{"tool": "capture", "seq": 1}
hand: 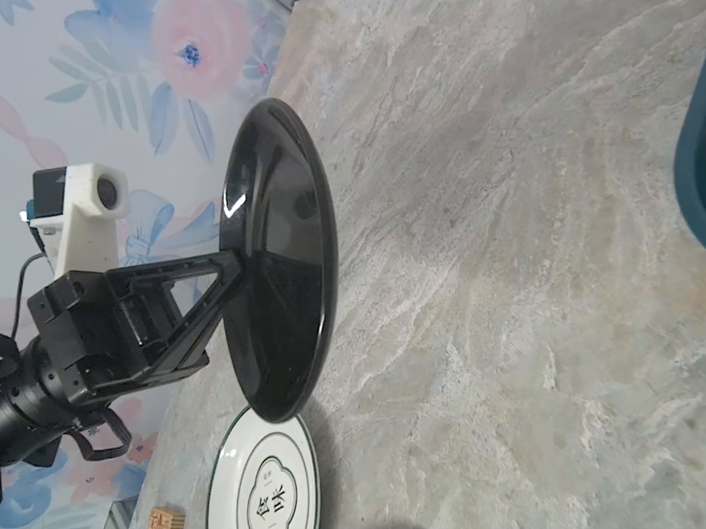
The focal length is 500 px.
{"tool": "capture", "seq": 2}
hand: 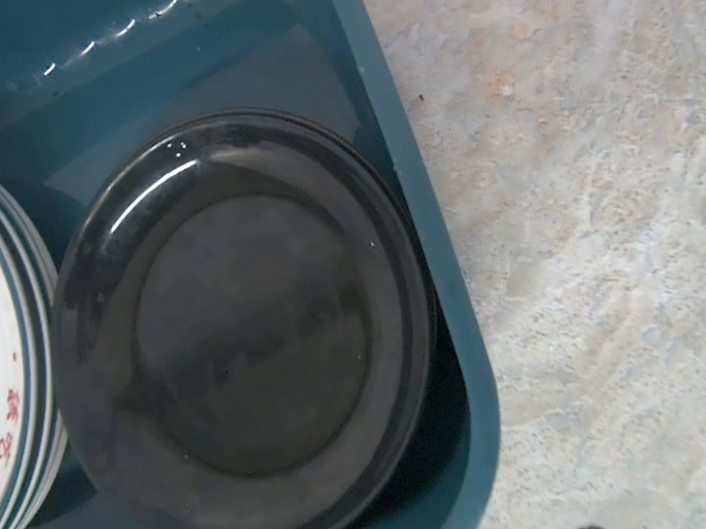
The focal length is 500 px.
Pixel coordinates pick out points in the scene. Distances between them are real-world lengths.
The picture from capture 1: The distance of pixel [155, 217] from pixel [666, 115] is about 62.7cm.
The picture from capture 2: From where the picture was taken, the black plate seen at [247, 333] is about 19.9cm away.
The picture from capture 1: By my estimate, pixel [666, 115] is 27.6cm from the camera.
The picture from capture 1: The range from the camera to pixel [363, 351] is 42.5cm.
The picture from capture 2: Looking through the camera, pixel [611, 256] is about 18.6cm away.
